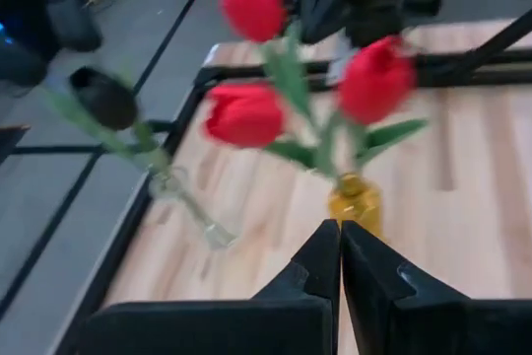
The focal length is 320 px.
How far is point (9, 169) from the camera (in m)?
2.09
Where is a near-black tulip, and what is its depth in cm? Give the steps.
Pixel: (105, 98)
Edge pixels: (89, 111), (119, 81)
Span in the image = √((119 − 89)² + (111 − 81)²) = 42 px
Actual span ≈ 2.7 cm
Distance = focal length × actual span ÷ span in the image = 320 × 2.7 ÷ 42 = 20.6 cm
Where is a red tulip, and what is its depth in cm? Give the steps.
Pixel: (243, 123)
Edge pixels: (210, 115), (282, 115)
Span in the image = 282 − 210 = 72 px
Actual span ≈ 3.7 cm
Distance = focal length × actual span ÷ span in the image = 320 × 3.7 ÷ 72 = 16.4 cm
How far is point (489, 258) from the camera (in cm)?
39.2
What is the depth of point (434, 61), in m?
0.58
